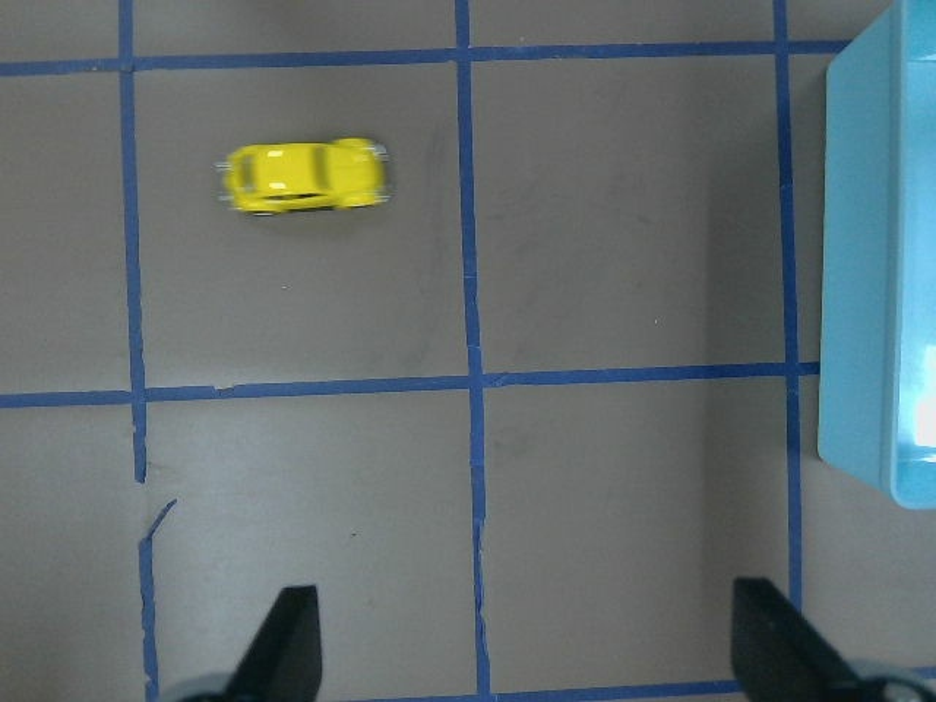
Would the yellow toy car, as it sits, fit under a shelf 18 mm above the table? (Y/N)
N.

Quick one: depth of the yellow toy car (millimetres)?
About 468 mm.

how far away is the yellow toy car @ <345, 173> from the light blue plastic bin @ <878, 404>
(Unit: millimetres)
I'd say 382 mm.

